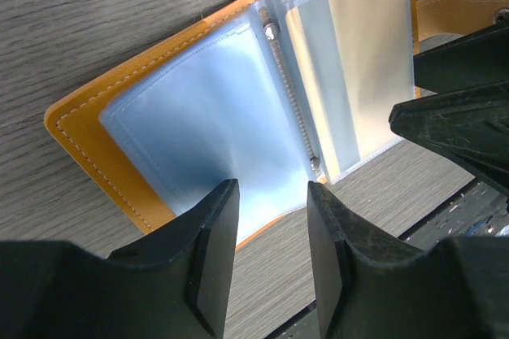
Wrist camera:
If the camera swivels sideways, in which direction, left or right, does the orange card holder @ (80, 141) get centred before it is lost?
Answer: left
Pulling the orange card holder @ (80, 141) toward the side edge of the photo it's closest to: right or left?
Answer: left
